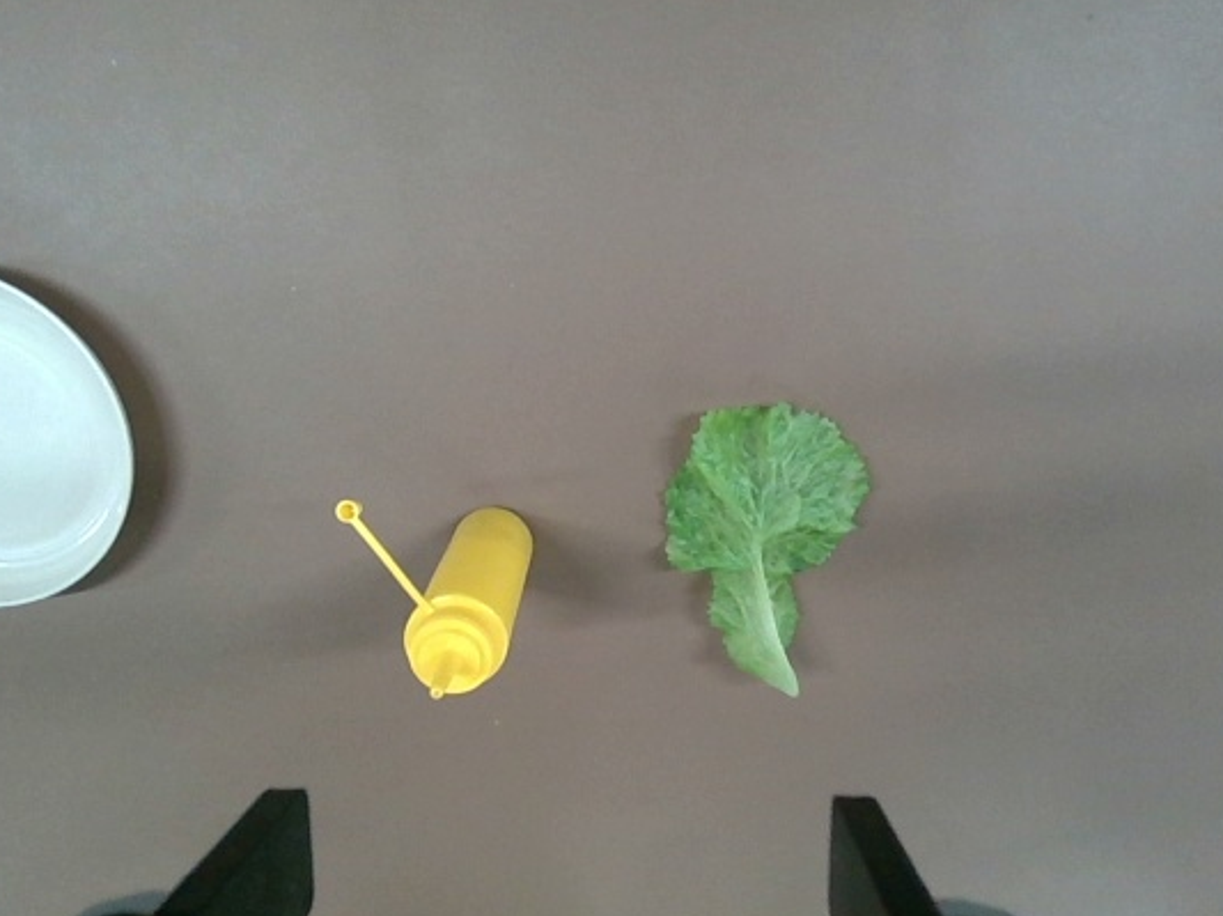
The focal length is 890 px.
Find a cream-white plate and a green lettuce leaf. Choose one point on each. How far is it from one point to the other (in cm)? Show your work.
Cream-white plate: pixel (12, 418), depth ~ 50.7 cm
Green lettuce leaf: pixel (765, 494), depth ~ 51.2 cm
Gap across the image ~ 43.6 cm
Depth gap = 51.2 - 50.7 = 0.5 cm
Straight-line distance = sqrt(gap across the image**2 + depth gap**2) = sqrt(43.6**2 + 0.5**2) = 43.6 cm
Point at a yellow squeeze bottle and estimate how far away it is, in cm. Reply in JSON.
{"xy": [460, 627], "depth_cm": 39.4}
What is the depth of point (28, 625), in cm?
55.0
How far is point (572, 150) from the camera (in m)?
0.478
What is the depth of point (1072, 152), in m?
0.483
